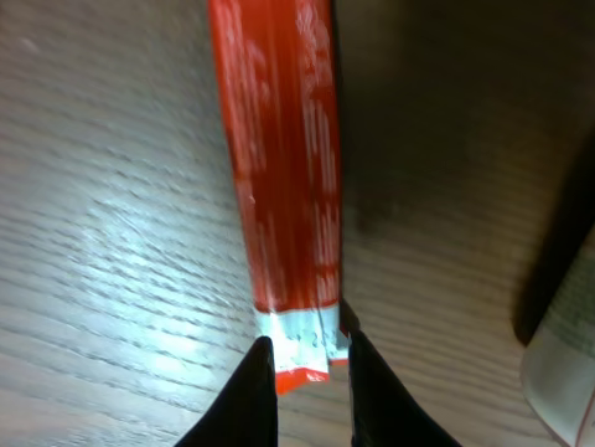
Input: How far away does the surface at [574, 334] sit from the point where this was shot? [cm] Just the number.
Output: 10.3
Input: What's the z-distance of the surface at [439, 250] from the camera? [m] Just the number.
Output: 0.127
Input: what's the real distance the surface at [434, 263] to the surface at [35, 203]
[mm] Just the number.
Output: 120
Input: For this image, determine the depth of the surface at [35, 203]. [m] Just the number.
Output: 0.113
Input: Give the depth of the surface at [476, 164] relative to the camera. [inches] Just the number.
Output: 4.7
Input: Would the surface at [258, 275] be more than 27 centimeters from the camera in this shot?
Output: No.
